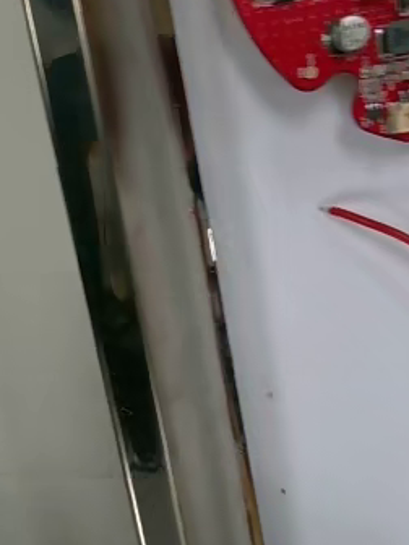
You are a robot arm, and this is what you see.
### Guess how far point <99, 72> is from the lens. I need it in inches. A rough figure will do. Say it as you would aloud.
Five inches.

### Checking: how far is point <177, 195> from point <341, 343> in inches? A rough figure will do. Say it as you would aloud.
Two inches.

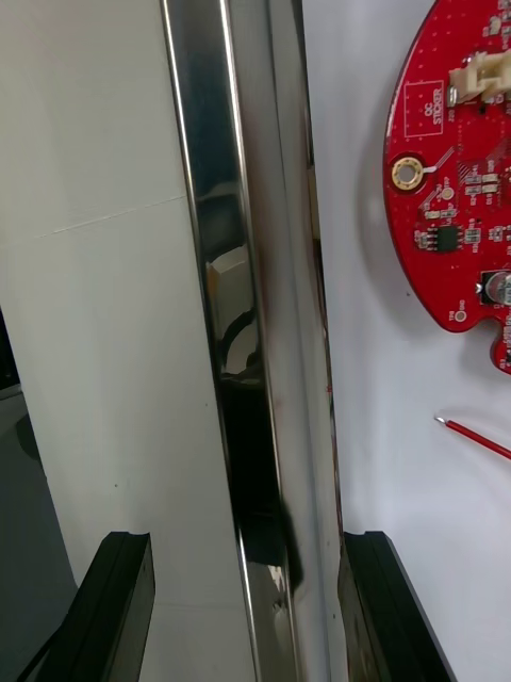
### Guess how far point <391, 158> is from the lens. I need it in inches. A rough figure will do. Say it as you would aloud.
Three inches.

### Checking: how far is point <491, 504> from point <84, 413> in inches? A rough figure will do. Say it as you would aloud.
Five inches.

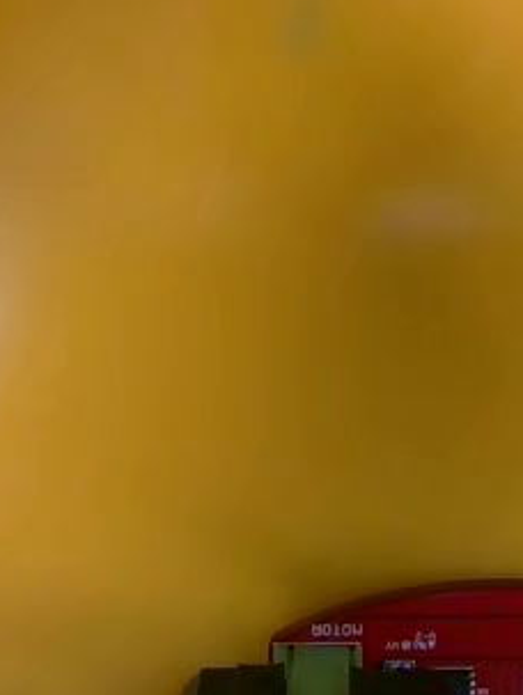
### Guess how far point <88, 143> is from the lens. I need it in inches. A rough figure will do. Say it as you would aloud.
Three inches.

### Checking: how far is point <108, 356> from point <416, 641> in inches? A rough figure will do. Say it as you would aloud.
Two inches.

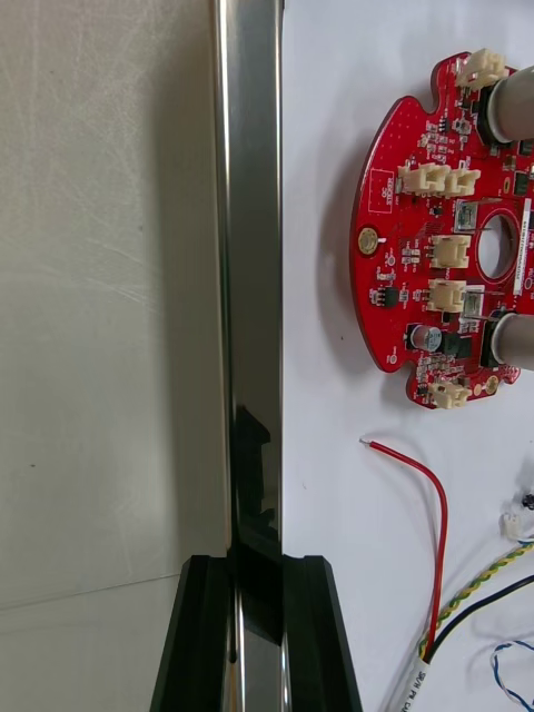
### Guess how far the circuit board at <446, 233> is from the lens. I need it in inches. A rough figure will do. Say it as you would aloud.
Five inches.

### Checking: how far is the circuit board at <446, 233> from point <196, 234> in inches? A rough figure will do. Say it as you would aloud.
Three inches.

